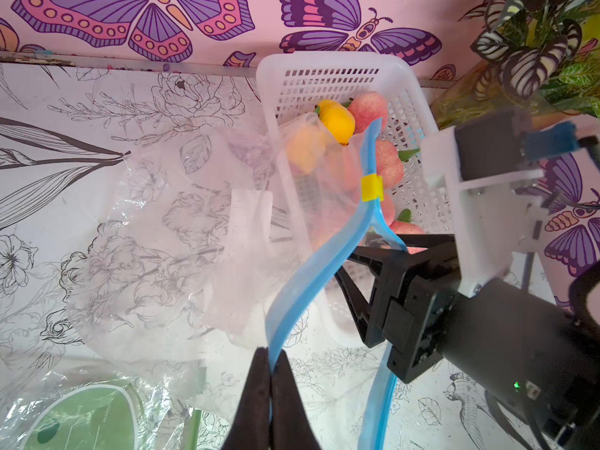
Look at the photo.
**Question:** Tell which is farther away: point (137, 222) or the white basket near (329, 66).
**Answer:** The more distant is the white basket near (329, 66).

